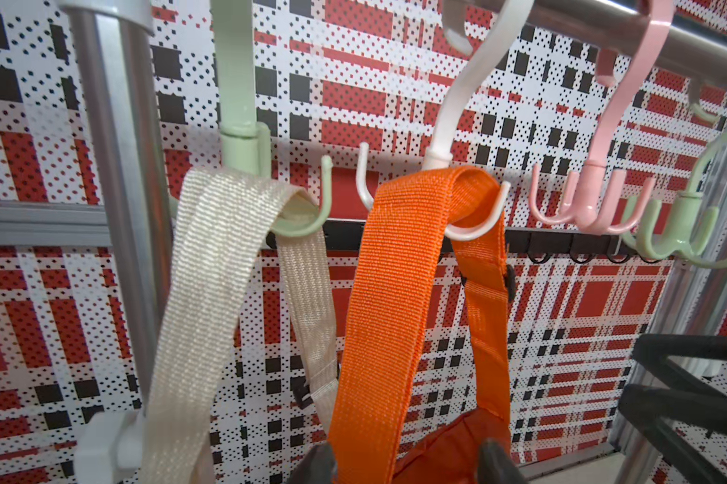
| sideways alignment to the white hook located at (475, 226) | 4.4 cm right |
| planar fingertip move to the cream strap located at (220, 254) | 5.6 cm left, 5.0 cm up |
| the white hook located at (475, 226) offset from the fingertips along pointing direction | 12.2 cm |
| fingers to the cream strap located at (220, 254) forward along the gripper's pointing direction | 2.9 cm |
| the white hook located at (475, 226) offset above or below gripper aim (wrist camera) | 2.8 cm up |
